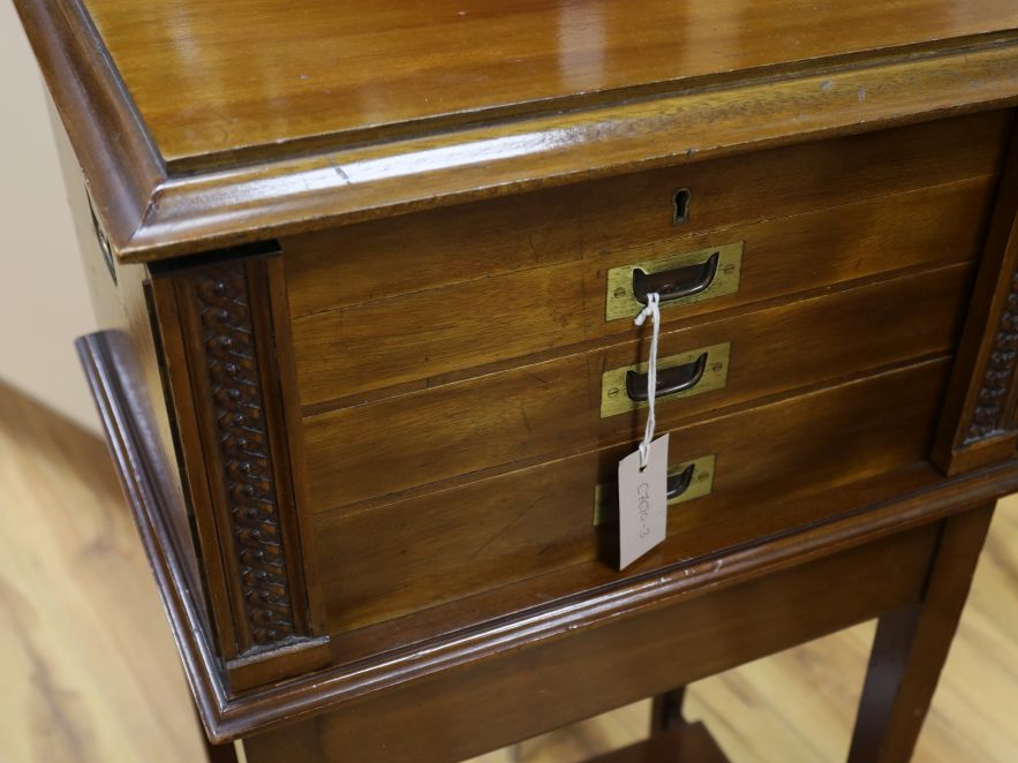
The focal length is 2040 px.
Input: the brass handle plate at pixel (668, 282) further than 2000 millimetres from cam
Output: no
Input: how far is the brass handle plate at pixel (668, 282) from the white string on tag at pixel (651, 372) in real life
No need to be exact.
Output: 46 millimetres
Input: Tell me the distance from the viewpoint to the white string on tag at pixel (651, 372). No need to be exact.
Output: 1039 millimetres
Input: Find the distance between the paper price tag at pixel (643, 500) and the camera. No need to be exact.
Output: 1083 millimetres
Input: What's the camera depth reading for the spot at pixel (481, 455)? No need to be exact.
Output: 1038 millimetres
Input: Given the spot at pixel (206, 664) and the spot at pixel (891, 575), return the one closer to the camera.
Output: the spot at pixel (206, 664)
